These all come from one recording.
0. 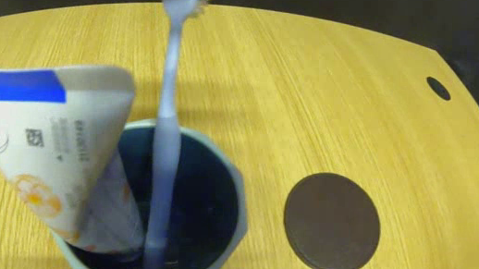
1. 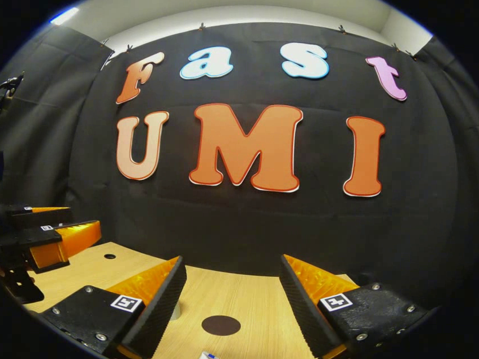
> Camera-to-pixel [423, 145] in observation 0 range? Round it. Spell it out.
Thirty centimetres
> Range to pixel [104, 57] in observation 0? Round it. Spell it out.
Twenty-eight centimetres
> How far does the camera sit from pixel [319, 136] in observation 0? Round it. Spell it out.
Twenty-seven centimetres
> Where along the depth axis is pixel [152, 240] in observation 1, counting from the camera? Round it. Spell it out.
Sixty-six centimetres
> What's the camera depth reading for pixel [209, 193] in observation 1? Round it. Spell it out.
Fifty-nine centimetres
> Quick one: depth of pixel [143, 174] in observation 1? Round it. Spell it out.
Sixty-four centimetres
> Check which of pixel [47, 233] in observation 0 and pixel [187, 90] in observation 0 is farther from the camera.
Pixel [187, 90] in observation 0
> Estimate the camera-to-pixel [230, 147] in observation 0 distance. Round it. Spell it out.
Twenty-four centimetres
